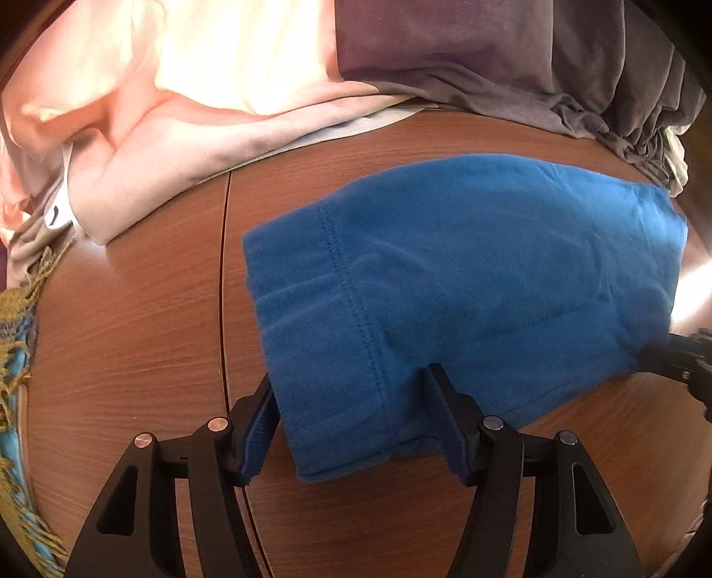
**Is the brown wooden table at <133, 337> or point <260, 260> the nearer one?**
point <260, 260>

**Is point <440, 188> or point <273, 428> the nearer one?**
point <273, 428>

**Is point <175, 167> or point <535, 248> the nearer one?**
point <535, 248>

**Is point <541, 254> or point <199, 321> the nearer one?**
point <541, 254>

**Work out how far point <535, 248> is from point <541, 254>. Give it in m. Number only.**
0.005

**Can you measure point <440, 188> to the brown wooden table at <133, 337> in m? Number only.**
0.213

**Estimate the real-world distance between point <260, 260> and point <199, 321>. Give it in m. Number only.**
0.069

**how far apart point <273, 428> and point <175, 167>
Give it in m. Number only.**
0.220

